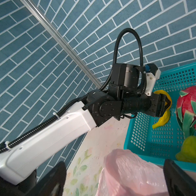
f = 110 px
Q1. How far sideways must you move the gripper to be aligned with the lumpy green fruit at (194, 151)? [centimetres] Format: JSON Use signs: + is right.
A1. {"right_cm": 21.5}

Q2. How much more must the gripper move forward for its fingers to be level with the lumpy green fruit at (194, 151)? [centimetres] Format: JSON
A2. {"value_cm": 14.2}

